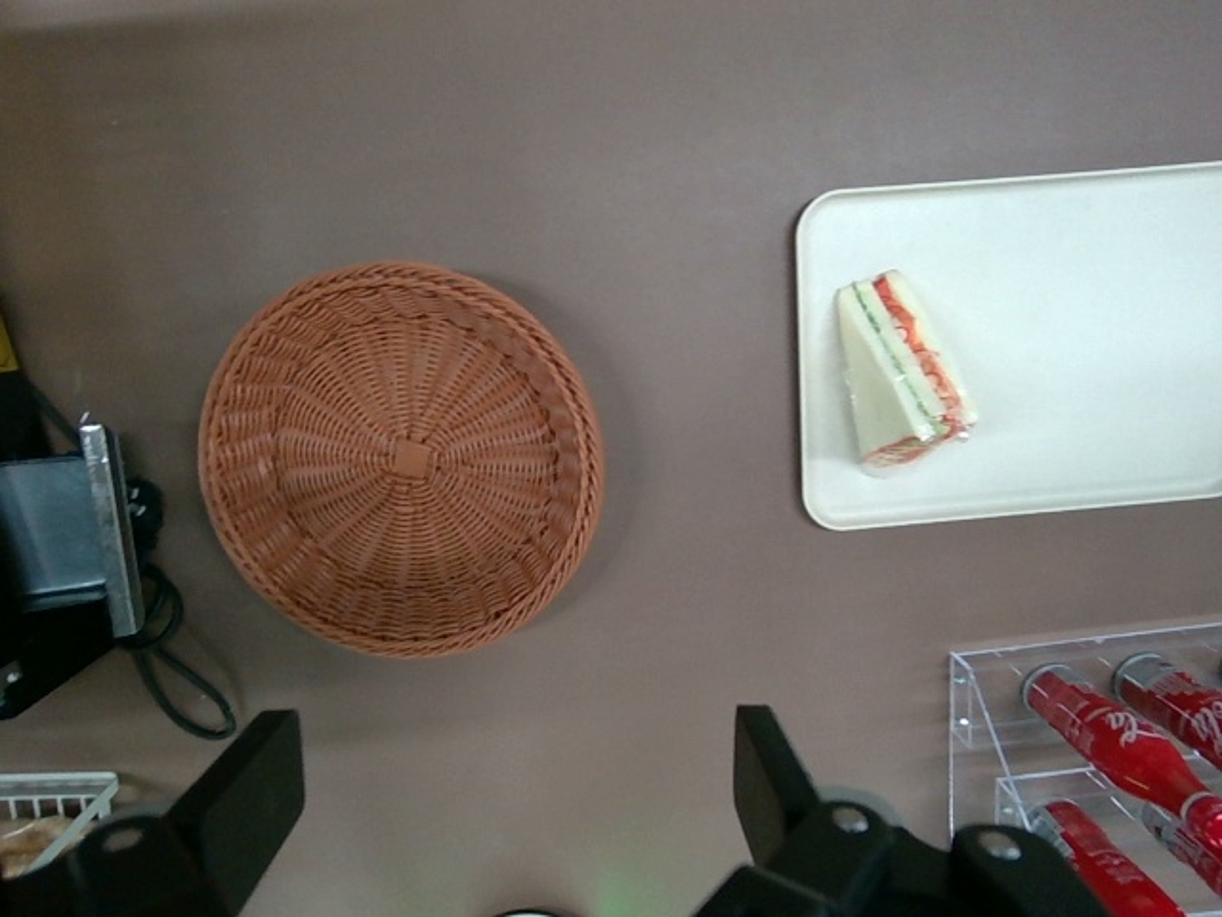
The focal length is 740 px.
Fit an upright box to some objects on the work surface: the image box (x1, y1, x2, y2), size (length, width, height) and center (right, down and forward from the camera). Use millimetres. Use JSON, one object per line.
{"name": "round wicker basket", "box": [200, 262, 603, 657], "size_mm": [285, 283, 57], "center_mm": [-151, 4, 565]}

